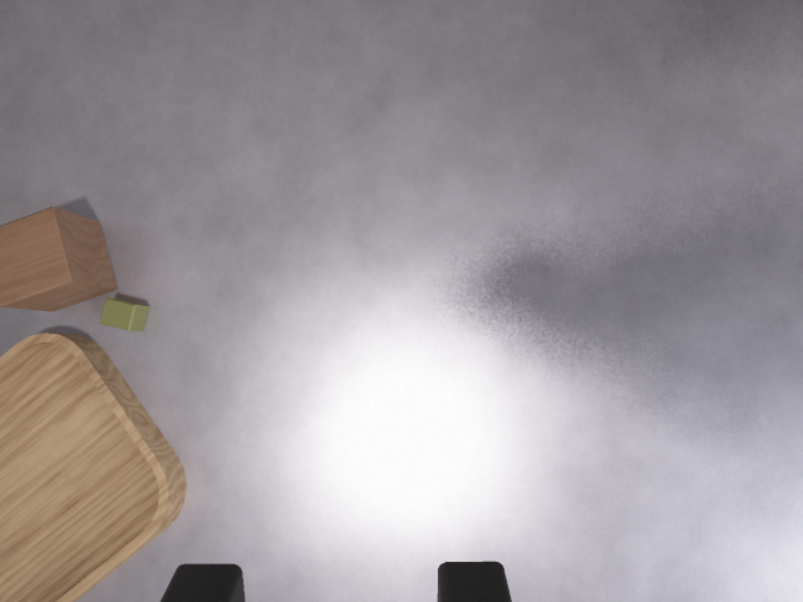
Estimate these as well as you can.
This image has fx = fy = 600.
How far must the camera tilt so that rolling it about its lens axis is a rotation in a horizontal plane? ~9 degrees
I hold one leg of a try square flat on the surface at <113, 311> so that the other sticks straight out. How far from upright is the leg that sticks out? ~0 degrees
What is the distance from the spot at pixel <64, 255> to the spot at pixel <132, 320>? ~6 cm
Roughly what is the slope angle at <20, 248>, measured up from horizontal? ~0 degrees
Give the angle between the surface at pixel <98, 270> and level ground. ~90 degrees
